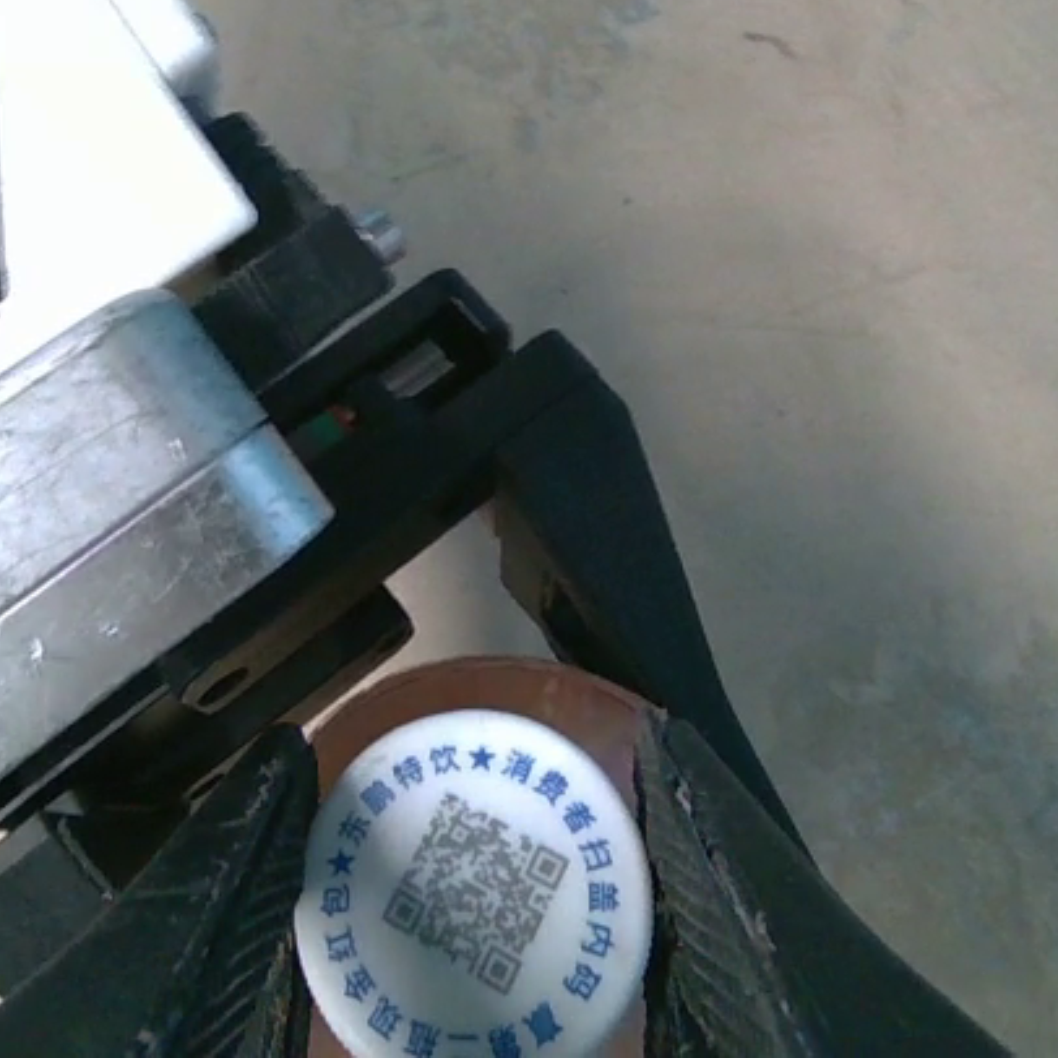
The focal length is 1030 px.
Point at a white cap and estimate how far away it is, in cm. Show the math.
Pixel: (478, 908)
Opposite edges: (306, 884), (650, 884)
Size in the image = 650 − 306 = 344 px
Real size ≈ 2.8 cm
Distance from the camera = focal length × real size ÷ size in the image = 1030 × 2.8 ÷ 344 = 8.4 cm
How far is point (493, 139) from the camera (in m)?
0.374
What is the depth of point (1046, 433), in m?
0.297
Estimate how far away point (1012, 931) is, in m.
0.236
